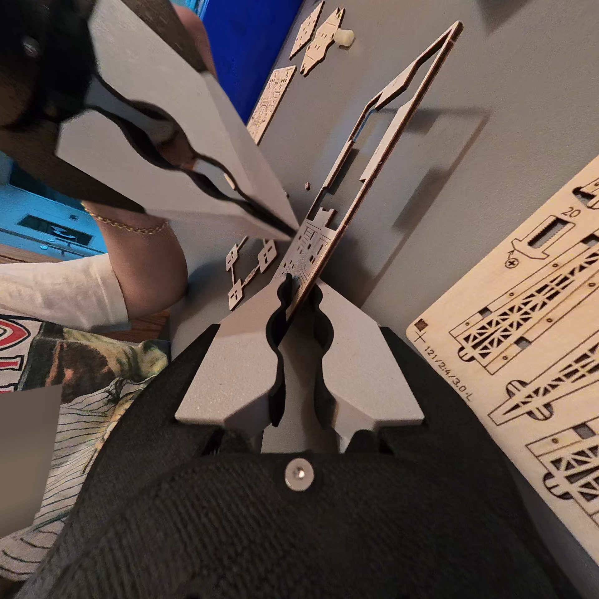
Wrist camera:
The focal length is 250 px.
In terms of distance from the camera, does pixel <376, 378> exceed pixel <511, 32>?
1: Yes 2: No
2
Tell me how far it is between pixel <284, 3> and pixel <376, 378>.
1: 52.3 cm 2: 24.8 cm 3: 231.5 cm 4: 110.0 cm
1
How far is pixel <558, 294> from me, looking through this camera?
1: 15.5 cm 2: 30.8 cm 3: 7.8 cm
3
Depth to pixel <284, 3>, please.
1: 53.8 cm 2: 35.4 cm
2
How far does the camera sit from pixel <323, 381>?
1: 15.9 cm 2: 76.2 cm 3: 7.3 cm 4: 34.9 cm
3
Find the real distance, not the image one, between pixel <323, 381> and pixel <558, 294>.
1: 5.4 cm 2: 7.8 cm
2
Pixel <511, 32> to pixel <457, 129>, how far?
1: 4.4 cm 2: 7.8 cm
1
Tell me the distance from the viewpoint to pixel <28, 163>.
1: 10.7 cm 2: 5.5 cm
1
